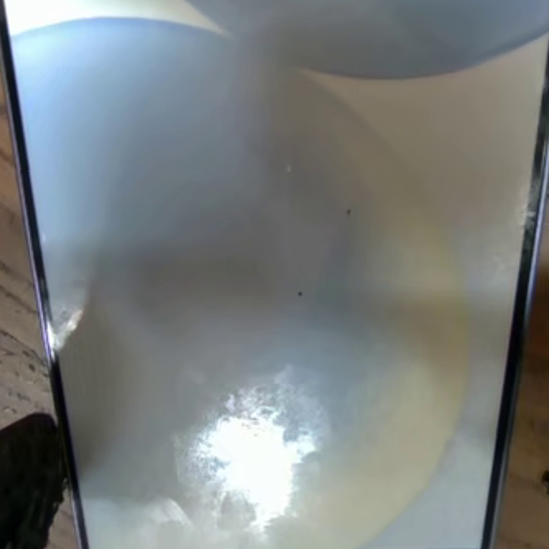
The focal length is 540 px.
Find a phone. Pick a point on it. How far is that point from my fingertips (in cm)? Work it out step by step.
Where the fingertips would meet: at (320, 447), depth ≈ 9.5 cm
Phone: at (281, 109), depth ≈ 7.3 cm
Forward = object depth − fingertip depth = 7.3 − 9.5 = -2.2 cm
Right of the fingertips ≈ -0.5 cm
Down from the fingertips ≈ -5.4 cm
Straight-line distance = √(forward² + right² + down²) = √((-2.2)² + (-0.5)² + (-5.4)²) = 5.9 cm
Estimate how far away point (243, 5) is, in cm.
6.9
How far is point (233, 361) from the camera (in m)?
0.084
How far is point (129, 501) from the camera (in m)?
0.094
